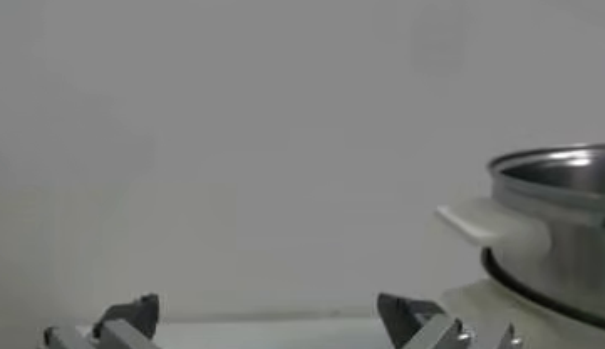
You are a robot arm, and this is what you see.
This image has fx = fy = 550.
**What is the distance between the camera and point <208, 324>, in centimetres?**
66cm

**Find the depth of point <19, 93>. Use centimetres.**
61cm

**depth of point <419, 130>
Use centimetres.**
66cm

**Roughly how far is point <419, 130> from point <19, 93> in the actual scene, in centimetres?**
47cm

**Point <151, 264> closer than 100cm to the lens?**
Yes

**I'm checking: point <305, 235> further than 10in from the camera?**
Yes

